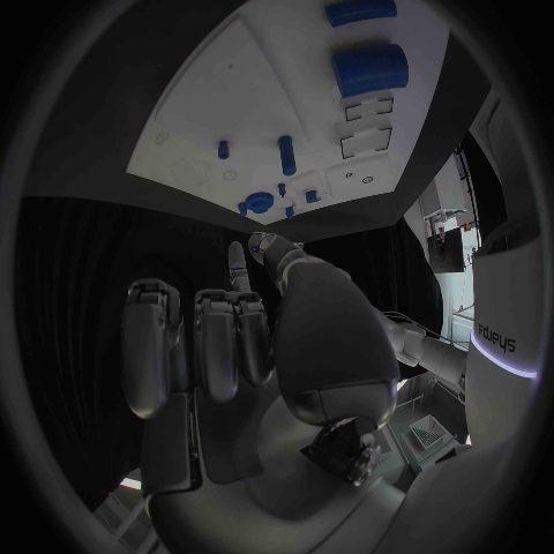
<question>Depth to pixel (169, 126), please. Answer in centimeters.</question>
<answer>About 10.4 cm.</answer>
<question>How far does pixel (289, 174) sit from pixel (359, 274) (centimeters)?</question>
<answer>116.7 cm or so.</answer>
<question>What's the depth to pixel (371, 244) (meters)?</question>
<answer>Close to 1.132 m.</answer>
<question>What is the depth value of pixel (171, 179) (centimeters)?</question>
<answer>Looks like 20.0 cm.</answer>
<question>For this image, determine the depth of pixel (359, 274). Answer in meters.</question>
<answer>Around 1.119 m.</answer>
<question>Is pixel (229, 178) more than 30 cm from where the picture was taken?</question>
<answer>no</answer>
